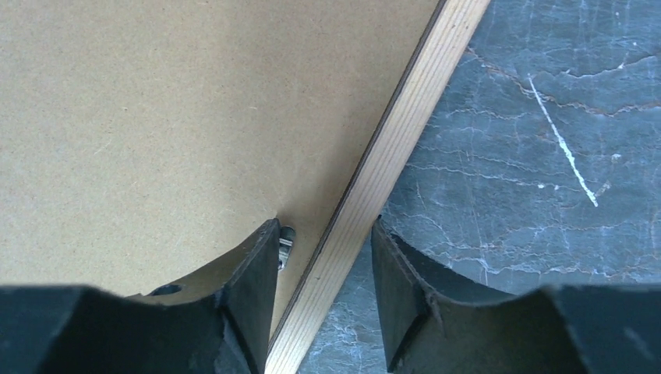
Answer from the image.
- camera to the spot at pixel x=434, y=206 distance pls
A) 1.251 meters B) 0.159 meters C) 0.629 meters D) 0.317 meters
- B) 0.159 meters
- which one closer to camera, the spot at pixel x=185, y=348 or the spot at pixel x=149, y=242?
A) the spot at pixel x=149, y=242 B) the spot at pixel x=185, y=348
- B) the spot at pixel x=185, y=348
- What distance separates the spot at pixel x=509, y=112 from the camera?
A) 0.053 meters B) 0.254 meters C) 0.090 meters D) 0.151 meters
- D) 0.151 meters
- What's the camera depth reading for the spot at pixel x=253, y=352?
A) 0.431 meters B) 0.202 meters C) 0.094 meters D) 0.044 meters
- C) 0.094 meters
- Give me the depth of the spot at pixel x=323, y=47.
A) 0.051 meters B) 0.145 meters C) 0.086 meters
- B) 0.145 meters
